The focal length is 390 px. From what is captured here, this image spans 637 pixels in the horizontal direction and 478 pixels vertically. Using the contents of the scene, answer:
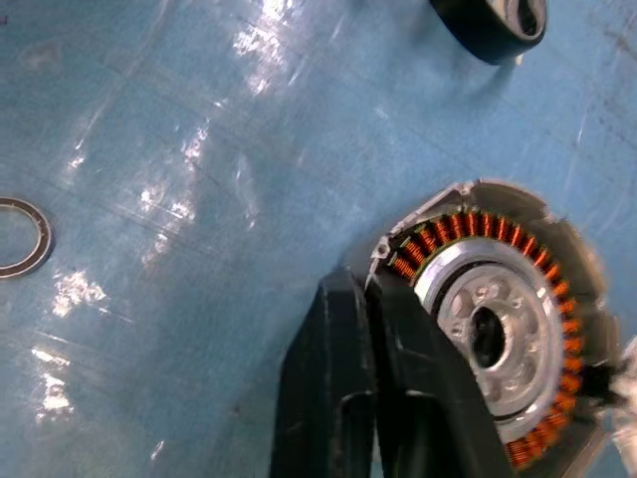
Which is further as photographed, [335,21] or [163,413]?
[335,21]

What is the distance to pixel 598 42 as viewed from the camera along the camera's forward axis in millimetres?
189

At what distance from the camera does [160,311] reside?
97 mm

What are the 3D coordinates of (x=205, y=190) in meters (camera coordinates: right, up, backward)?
(-0.029, 0.013, -0.106)

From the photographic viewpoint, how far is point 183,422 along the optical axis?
9.5 cm

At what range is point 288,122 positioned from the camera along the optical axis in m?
0.117

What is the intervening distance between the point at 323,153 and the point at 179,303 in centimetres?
6.0

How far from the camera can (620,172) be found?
18.4 cm

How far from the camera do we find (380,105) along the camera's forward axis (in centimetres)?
13.1

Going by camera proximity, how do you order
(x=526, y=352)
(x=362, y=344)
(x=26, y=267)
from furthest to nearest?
(x=526, y=352) → (x=26, y=267) → (x=362, y=344)

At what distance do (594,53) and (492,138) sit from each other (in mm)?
91

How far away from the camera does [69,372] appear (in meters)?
0.088

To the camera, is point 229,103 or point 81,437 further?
point 229,103

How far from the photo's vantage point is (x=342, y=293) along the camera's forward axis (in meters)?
0.079

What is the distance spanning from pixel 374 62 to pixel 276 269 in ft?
0.258

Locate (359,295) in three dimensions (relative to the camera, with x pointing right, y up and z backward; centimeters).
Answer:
(0.9, -1.1, -8.0)

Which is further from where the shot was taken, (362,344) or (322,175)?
(322,175)

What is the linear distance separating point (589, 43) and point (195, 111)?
0.630 feet

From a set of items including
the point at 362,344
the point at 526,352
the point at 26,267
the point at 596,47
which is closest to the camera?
the point at 362,344

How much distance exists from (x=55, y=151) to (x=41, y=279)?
31mm

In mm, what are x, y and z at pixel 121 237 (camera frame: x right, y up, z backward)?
(-47, 1, -97)

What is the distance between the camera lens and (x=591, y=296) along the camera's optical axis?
123 mm

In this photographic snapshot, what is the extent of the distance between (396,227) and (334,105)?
0.046 metres
